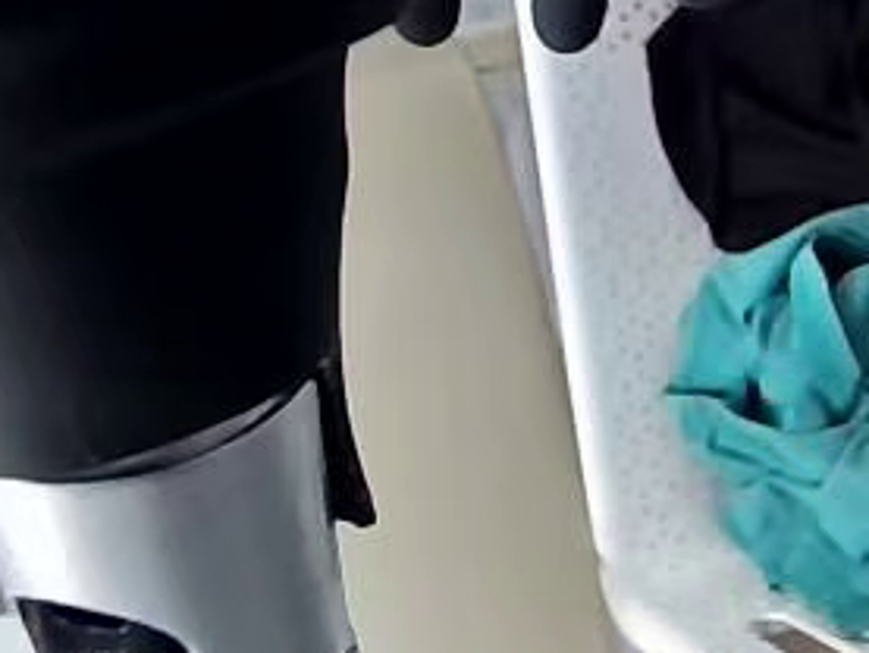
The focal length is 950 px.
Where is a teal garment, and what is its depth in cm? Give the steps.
Position in the image: (792, 390)
Edge pixels: (774, 244), (813, 606)
Span in pixels = √((813 - 774)² + (606 - 244)²) = 364 px
True span ≈ 15.2 cm
Depth = focal length · true span / span in pixels = 950 · 15.2 / 364 = 39.7 cm
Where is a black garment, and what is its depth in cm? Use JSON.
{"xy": [763, 83], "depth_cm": 39.8}
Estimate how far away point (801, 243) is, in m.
0.402
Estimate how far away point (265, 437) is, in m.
0.063
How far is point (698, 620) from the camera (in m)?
0.436
